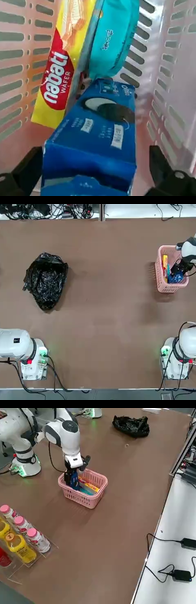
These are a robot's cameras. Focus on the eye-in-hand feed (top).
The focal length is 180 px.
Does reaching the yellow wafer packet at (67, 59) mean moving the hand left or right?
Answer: Left
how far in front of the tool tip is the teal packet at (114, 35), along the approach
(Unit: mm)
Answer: 74 mm
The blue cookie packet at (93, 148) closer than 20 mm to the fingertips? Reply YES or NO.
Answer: NO
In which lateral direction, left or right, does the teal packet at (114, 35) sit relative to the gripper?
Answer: Right
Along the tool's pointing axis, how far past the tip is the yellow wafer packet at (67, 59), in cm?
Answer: 3.4 cm
